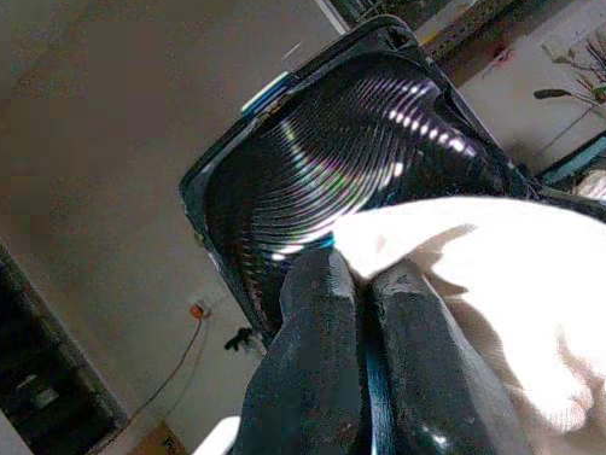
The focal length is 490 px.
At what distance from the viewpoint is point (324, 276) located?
0.255 ft

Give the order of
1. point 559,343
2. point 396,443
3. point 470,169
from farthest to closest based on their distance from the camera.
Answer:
point 470,169
point 559,343
point 396,443

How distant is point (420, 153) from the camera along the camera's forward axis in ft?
2.282

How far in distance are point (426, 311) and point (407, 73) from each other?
66.9 centimetres

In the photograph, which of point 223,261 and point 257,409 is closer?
point 257,409

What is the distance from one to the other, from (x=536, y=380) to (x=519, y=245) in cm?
2.4

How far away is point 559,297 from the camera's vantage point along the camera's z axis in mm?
84

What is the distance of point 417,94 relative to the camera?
0.684 metres

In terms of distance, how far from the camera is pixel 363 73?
70.9 cm

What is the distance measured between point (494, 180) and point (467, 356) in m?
0.679

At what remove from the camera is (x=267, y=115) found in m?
0.766

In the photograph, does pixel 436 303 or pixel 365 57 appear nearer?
pixel 436 303

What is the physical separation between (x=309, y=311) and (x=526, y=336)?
0.041 metres

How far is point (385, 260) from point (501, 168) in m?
0.665

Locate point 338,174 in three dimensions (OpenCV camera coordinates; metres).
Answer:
(0.054, -0.082, 0.746)

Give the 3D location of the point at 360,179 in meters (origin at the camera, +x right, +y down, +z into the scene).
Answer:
(0.086, -0.073, 0.733)

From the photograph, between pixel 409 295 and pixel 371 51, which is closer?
pixel 409 295

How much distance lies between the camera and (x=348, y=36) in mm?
709

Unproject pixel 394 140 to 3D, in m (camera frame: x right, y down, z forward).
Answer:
(0.132, -0.127, 0.703)

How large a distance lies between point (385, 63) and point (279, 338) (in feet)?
2.247

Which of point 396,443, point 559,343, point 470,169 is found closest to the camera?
point 396,443

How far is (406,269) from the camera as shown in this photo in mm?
82

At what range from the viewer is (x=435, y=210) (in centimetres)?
9.2
